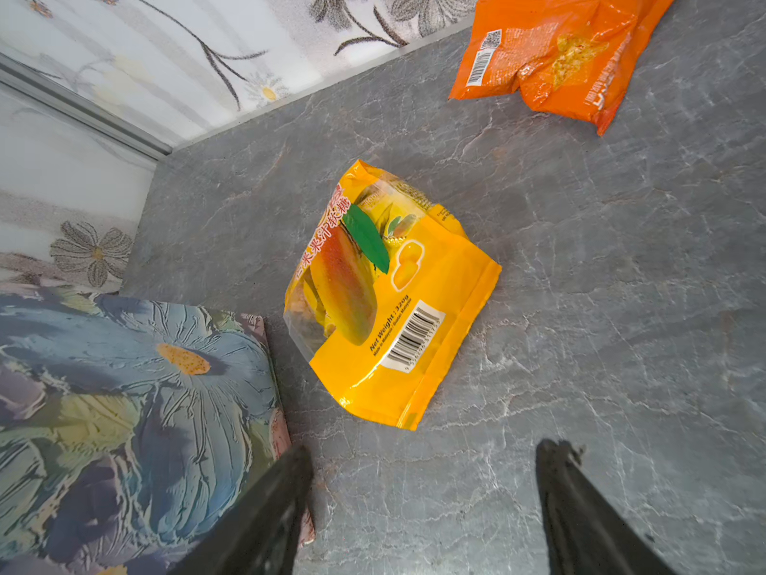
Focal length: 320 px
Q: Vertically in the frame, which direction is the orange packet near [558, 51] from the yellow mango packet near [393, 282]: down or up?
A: up
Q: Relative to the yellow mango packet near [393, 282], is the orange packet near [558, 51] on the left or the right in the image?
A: right
